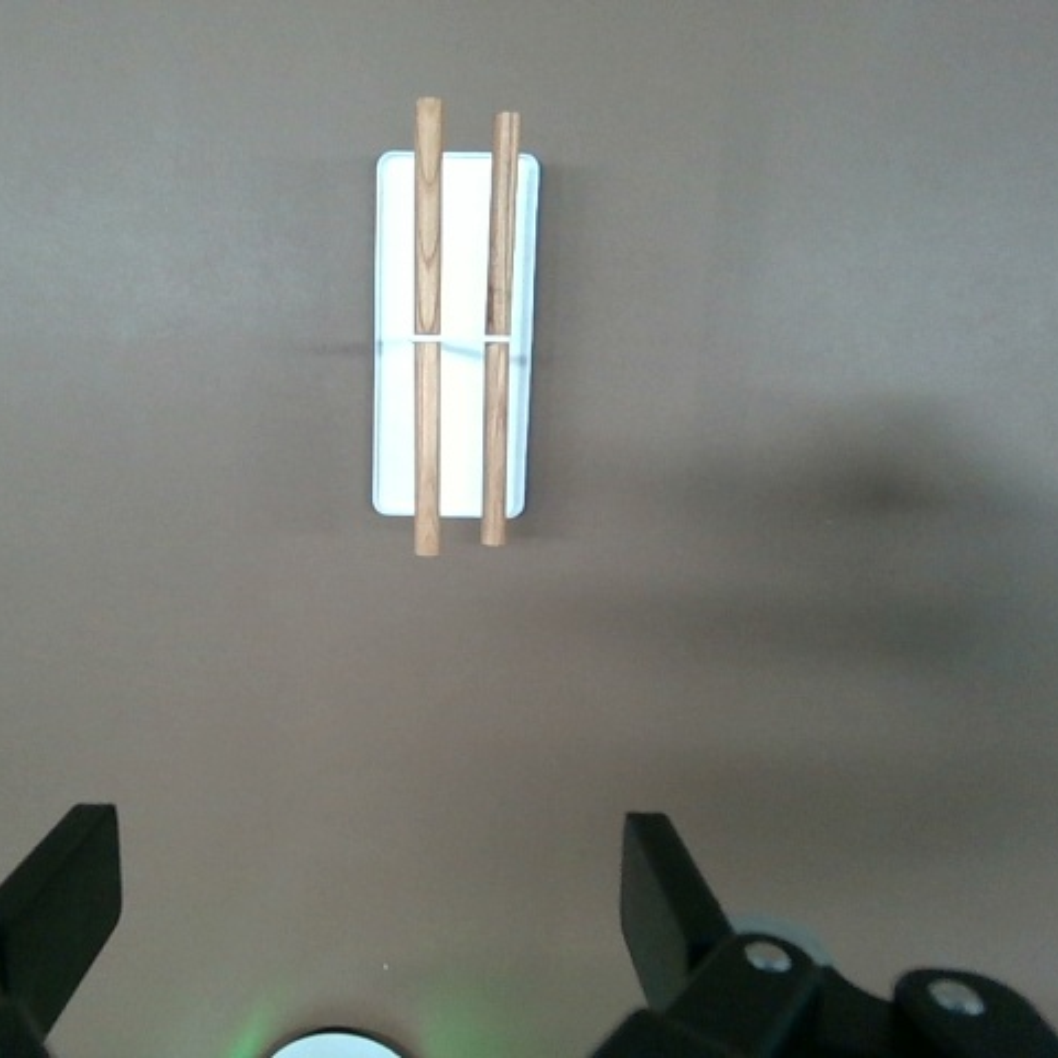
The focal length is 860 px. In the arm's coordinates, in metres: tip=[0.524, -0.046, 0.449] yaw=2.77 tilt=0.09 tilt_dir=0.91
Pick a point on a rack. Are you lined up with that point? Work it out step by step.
Rack: at (457, 331)
Going straight down, the gripper lands at: (421, 550)
Error right in the picture ≈ 0.023 m
Error up in the picture ≈ 0.126 m
Picture right, in the arm's axes = (cos(yaw), sin(yaw)) = (cos(2.77), sin(2.77)) = (-0.932, 0.363)
Picture up, in the arm's axes = (-sin(yaw), cos(yaw)) = (-0.363, -0.932)
Move = error right × picture right + error up × picture up = 0.023 × (-0.932, 0.363) + 0.126 × (-0.363, -0.932) = (-0.067, -0.109) m
Goal = tip + move = (0.524, -0.046) + (-0.067, -0.109) = (0.457, -0.155) m
Length of the move = √((-0.067)² + (-0.109)²) = 0.128 m
Lined up (within 0.02 m)? 0.128 ≥ 0.02, so no
